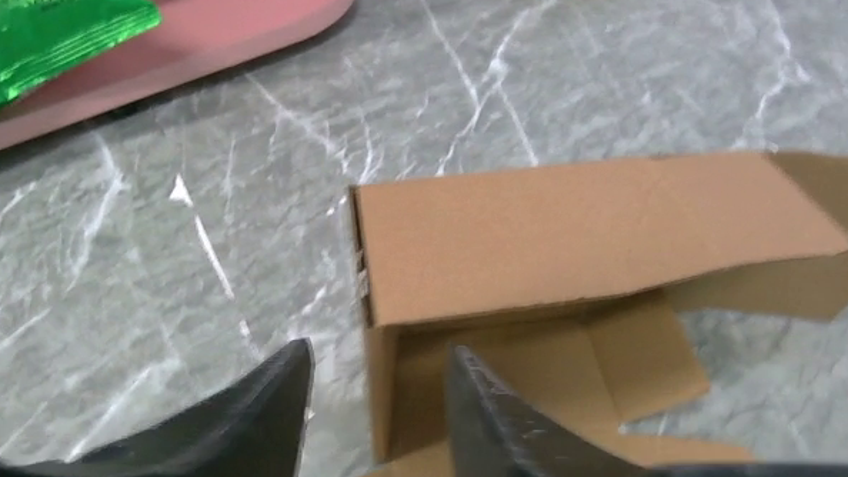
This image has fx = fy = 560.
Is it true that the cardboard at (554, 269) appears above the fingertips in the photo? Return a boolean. True
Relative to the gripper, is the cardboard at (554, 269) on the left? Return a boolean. False
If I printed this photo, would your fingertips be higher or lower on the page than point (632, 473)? Higher
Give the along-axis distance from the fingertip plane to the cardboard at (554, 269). Around 30 millimeters
